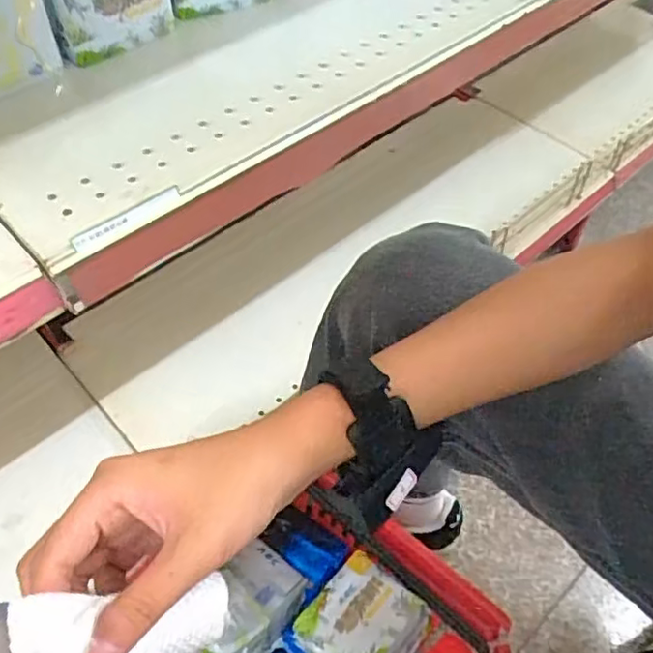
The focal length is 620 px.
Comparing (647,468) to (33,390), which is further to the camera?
(33,390)

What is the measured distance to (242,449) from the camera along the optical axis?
0.29 metres

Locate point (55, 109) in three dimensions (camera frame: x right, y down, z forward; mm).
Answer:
(-226, -181, 524)

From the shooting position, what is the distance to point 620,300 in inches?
13.59

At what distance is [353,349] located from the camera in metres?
0.44

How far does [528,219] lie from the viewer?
847 mm

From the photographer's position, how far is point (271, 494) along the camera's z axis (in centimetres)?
28.5

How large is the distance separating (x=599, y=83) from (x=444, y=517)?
2.519 ft

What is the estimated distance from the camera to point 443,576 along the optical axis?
0.59 metres

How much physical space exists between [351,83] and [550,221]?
46.4cm

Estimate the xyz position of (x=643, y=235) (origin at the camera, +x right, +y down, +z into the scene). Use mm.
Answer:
(185, -53, 356)

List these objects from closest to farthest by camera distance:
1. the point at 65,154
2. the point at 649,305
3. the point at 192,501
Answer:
the point at 192,501
the point at 649,305
the point at 65,154

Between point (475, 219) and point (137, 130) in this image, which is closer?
point (137, 130)

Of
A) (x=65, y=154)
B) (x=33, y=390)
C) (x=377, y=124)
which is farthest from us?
(x=33, y=390)

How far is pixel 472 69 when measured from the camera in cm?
59.6

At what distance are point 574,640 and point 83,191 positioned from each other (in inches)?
28.20

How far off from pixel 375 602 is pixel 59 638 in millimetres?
390

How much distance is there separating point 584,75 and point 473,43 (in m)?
0.57

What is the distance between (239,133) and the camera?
472 millimetres

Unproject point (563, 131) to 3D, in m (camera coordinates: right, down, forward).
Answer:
(0.379, -0.312, 0.977)

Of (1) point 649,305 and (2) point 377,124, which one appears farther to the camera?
(2) point 377,124

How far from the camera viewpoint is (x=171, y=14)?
54.3 centimetres

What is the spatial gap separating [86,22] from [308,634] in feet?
1.82
